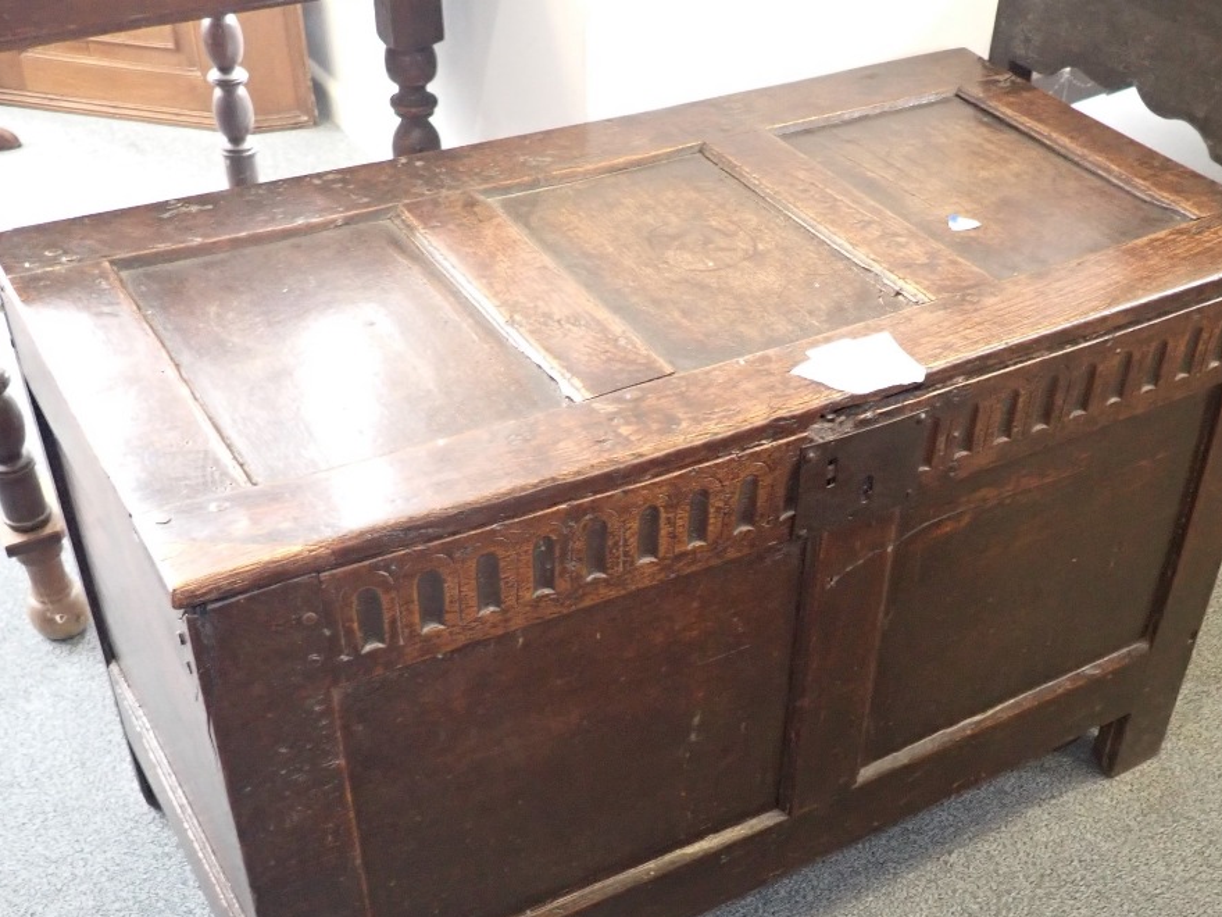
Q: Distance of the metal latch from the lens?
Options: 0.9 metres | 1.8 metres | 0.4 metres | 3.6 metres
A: 1.8 metres
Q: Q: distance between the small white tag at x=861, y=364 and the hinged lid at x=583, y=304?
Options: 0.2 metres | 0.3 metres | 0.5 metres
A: 0.2 metres
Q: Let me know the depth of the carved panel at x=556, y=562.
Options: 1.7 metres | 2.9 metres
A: 1.7 metres
